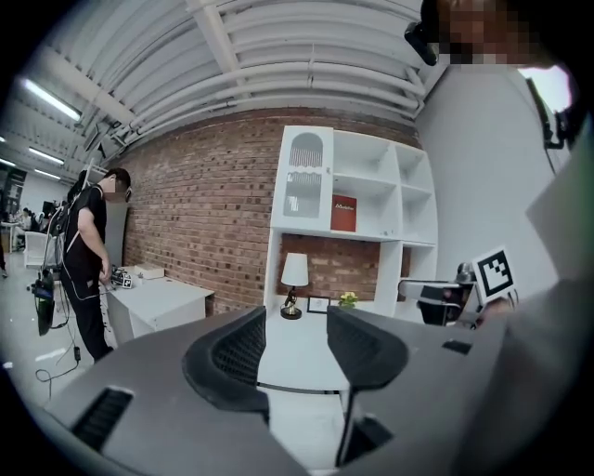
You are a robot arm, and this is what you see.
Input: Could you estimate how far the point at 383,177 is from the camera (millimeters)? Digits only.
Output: 853
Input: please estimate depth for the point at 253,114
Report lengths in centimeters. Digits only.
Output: 118.8
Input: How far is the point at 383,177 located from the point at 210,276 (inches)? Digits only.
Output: 61.1
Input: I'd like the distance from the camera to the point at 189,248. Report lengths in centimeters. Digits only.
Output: 108.6
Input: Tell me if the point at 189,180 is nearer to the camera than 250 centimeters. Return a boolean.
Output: true
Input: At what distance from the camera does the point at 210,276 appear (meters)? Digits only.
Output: 1.051
